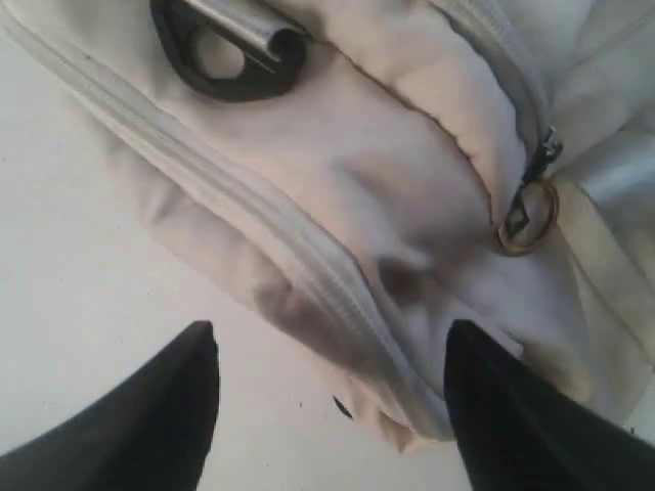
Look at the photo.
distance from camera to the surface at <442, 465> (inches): 10.6
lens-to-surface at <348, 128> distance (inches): 5.9
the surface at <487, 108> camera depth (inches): 5.7
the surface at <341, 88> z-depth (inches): 6.1
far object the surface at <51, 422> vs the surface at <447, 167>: surface at <51, 422>
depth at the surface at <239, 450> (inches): 10.5
